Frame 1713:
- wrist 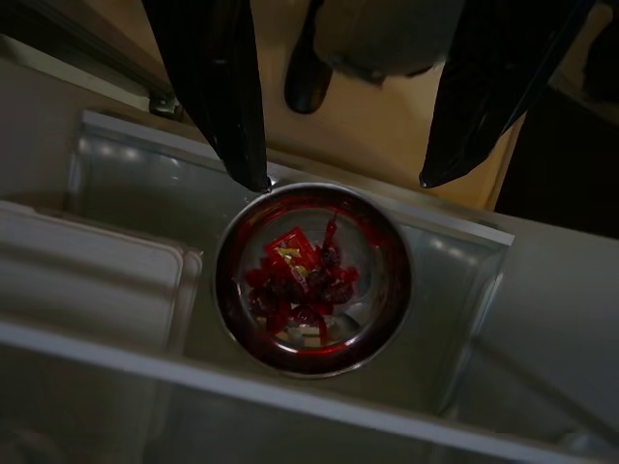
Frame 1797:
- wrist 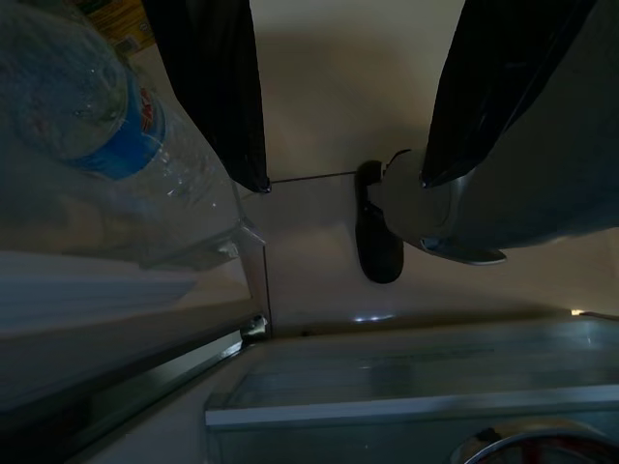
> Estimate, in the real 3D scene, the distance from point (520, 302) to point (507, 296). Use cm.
2.0 centimeters
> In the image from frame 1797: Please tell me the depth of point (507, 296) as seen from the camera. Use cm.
57.6 centimeters
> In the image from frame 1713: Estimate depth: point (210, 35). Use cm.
6.7 centimeters
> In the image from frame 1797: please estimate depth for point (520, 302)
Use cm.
57.4 centimeters
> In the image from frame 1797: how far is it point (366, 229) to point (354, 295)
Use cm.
10.7 centimeters
